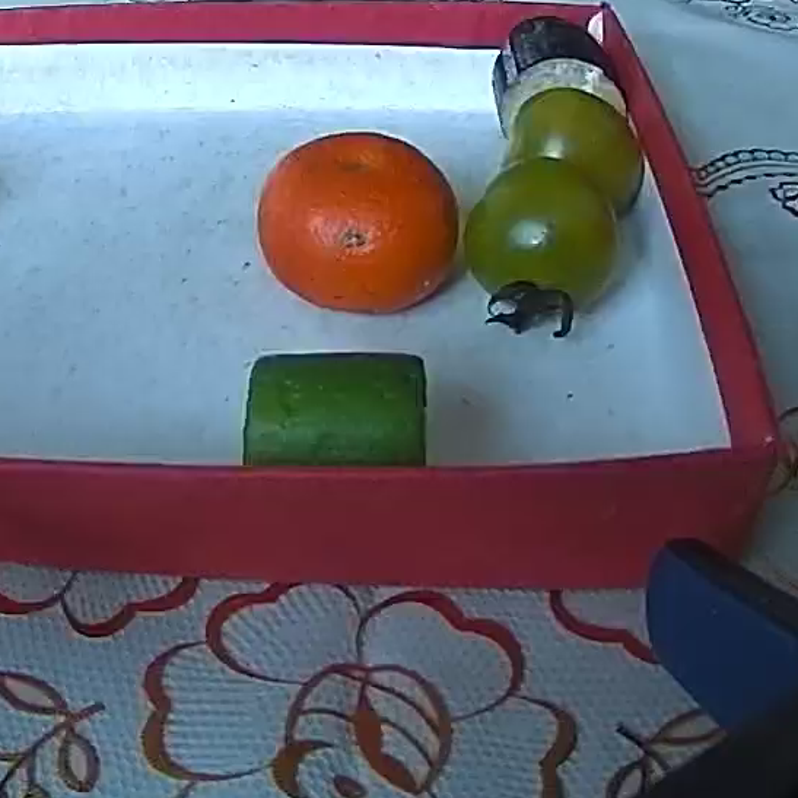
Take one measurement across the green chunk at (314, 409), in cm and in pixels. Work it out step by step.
True size ~ 2.9 cm
Endpoints: (244, 409), (426, 409)
Size in pixels = 426 - 244 = 182 px
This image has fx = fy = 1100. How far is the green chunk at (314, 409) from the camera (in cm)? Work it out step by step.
Depth = focal length * true size / size in pixels = 1100 * 2.9 / 182 = 17.5 cm
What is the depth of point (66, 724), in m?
0.17
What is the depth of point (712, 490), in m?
0.16
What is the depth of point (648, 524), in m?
0.17
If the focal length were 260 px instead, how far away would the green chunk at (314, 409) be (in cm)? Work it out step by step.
Depth = focal length * true size / size in pixels = 260 * 2.9 / 182 = 4.1 cm
